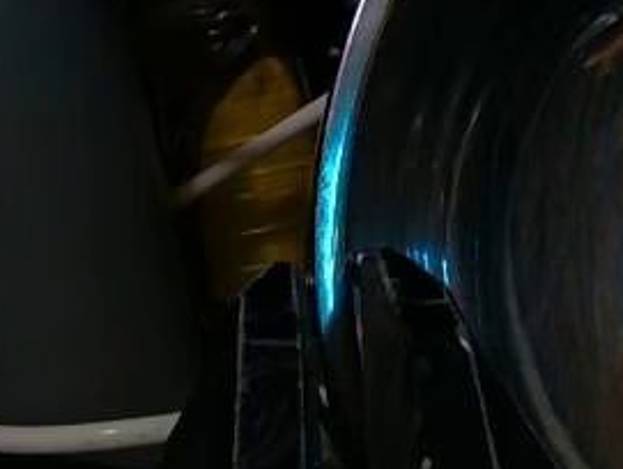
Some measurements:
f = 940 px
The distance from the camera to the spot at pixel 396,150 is 13.0 centimetres.
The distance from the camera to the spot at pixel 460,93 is 13.7 centimetres.
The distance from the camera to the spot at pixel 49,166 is 39.1 centimetres.
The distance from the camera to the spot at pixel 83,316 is 40.8 centimetres.
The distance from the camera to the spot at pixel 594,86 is 14.8 centimetres.
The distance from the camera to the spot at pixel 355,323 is 10.5 centimetres.
